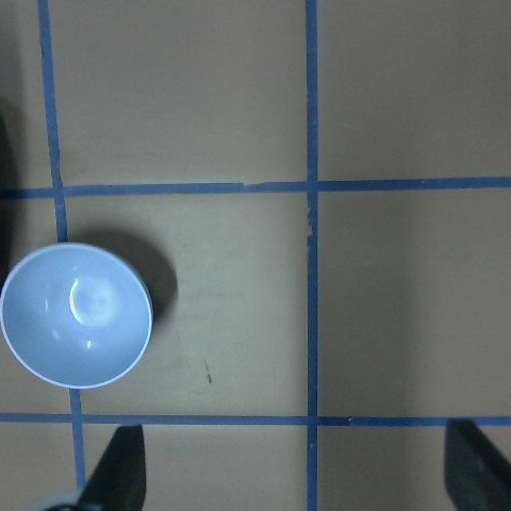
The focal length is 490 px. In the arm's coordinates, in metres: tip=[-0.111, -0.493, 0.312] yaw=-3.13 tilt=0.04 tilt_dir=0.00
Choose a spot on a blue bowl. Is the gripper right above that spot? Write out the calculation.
Blue bowl: pixel (76, 309)
Going straight down, the gripper lands at: (282, 279)
Gap right in the image ≈ -0.205 m
Gap up in the image ≈ -0.028 m
Image right, in the arm's axes = (cos(yaw), sin(yaw)) = (cos(-3.13), sin(-3.13)) = (-1.000, -0.012)
Image up, in the arm's axes = (-sin(yaw), cos(yaw)) = (0.012, -1.000)
Move = gap right × image right + gap up × image up = -0.205 × (-1.000, -0.012) + (-0.028) × (0.012, -1.000) = (0.205, 0.030) m
New position = tip + move = (-0.111, -0.493) + (0.205, 0.030) = (0.094, -0.463) m
Length of the move = √(0.205² + 0.030²) = 0.207 m
Lined up (within 0.02 m)? 0.207 ≥ 0.02, so no
